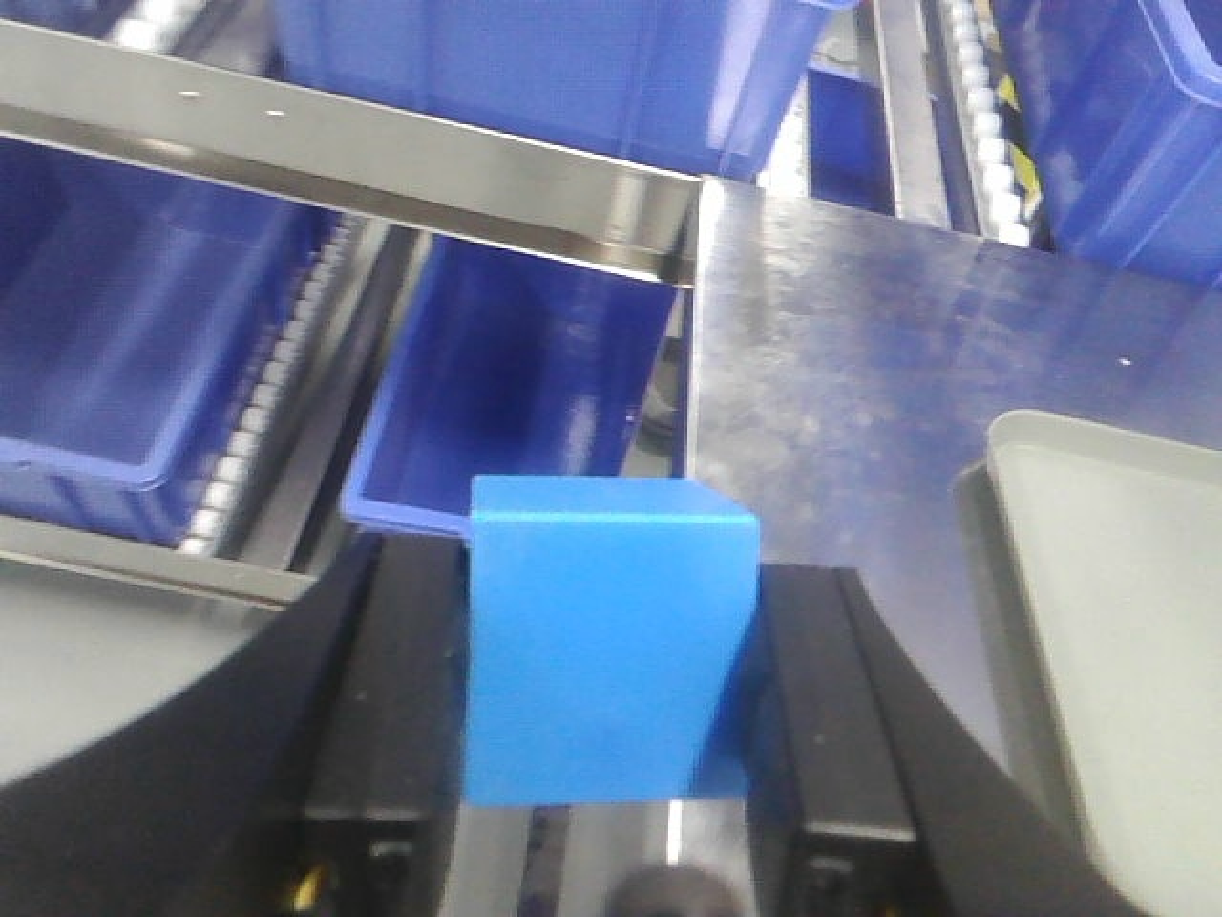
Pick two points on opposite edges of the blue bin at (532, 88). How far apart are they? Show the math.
Actual span ~ 29.3 cm
Edges: (327, 88), (793, 88)
Apparent span = 793 - 327 = 466 px
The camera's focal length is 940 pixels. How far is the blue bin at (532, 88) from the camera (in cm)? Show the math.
Distance = focal length * actual span / apparent span = 940 * 29.3 / 466 = 59.1 cm
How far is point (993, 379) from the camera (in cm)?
51.4
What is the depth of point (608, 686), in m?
0.113
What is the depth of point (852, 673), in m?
0.095
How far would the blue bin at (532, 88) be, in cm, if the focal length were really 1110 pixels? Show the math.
Distance = focal length * actual span / apparent span = 1110 * 29.3 / 466 = 69.8 cm
